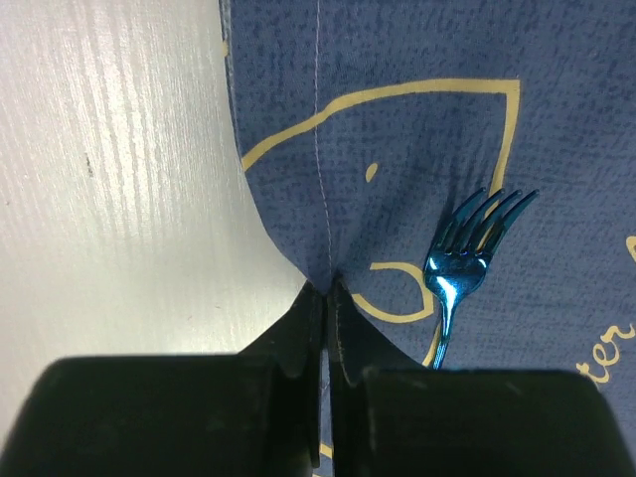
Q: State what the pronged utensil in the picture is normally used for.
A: Eating food
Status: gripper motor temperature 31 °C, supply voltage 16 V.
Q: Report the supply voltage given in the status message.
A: The supply voltage is 16 V.
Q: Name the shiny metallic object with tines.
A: A fork
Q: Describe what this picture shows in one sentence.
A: A black gripper is over a dark blue cloth with yellow line designs, with a shiny blue metallic fork lying on the cloth and a pale surface to the left.
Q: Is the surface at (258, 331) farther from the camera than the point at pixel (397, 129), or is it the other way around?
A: The surface at (258, 331).
